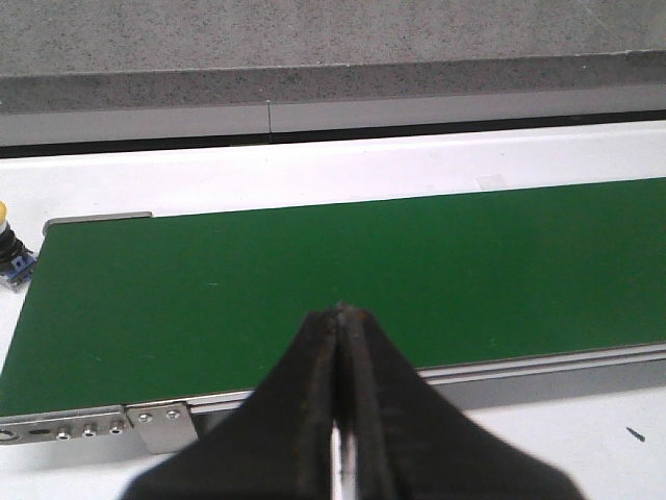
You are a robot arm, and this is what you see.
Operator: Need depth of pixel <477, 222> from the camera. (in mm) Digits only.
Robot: 397
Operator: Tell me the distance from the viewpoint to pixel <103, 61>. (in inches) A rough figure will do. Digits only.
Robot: 19
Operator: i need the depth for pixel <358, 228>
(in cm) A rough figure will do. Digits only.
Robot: 39
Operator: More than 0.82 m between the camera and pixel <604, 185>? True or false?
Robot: false
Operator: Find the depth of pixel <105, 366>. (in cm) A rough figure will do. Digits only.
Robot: 31
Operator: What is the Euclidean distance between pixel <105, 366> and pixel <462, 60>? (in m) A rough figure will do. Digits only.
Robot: 0.42
